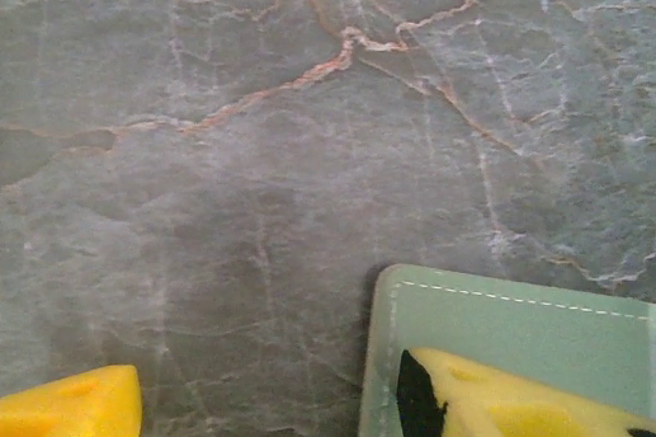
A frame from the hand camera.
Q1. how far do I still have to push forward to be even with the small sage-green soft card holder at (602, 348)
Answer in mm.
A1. 12mm

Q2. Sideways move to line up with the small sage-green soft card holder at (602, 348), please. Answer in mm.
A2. right by 71mm

